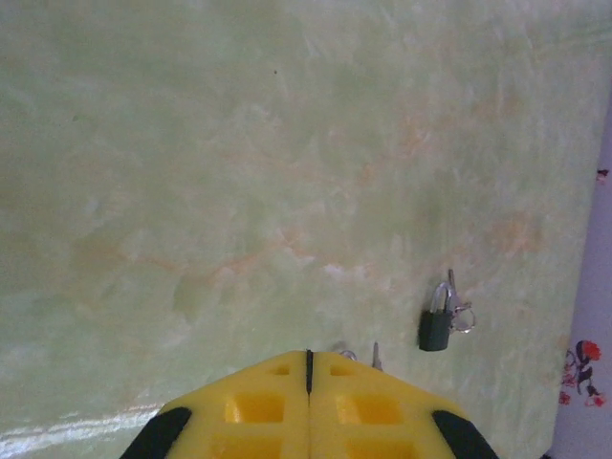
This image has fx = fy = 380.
Query: Length of the small dark padlock?
Result: 5.0 cm
